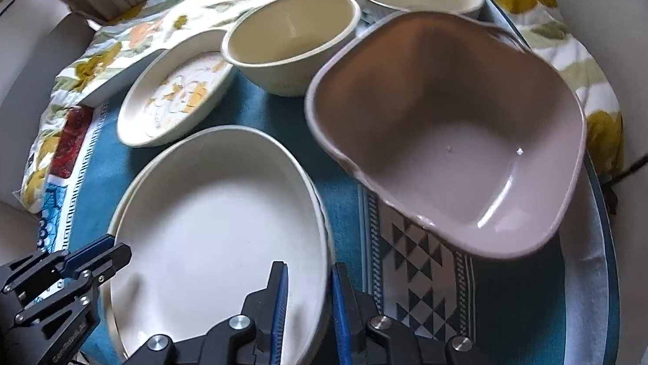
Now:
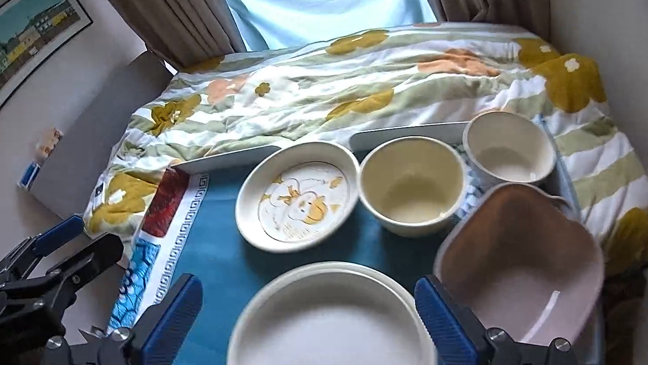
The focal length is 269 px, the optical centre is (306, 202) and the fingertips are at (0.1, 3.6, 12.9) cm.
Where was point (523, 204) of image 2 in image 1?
[445, 36]
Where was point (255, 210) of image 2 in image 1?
[139, 116]
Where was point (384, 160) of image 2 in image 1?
[260, 23]
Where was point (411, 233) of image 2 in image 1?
[293, 87]
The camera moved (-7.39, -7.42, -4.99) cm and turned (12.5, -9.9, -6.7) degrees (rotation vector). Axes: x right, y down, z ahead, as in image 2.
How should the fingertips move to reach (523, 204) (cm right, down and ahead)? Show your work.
Same point in image 1: (445, 36)
Lens distortion: too large to triangulate
Estimated depth ≈ 19.8 cm
Right of the camera ≈ 21.0 cm
Down from the camera ≈ 0.1 cm
Offset = (right, down, depth) - fingertips = (21.0, 0.1, 19.8) - (0.1, 3.6, 12.9) = (20.9, -3.5, 6.9) cm
Would the fingertips close on that exact spot? no
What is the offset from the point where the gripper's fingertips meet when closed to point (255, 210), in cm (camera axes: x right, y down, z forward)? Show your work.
Same point in image 1: (139, 116)
Lens distortion: too large to triangulate
Estimated depth ≈ 37.8 cm
Right of the camera = (x - centre x) * depth / focal length = (255 - 306) * 37.8 / 269 = -7.2 cm
Down from the camera = (y - centre y) * depth / focal length = (210 - 202) * 37.8 / 269 = 1.1 cm
Offset = (right, down, depth) - fingertips = (-7.2, 1.1, 37.8) - (0.1, 3.6, 12.9) = (-7.3, -2.5, 24.9) cm
Would the fingertips close on that exact spot? no
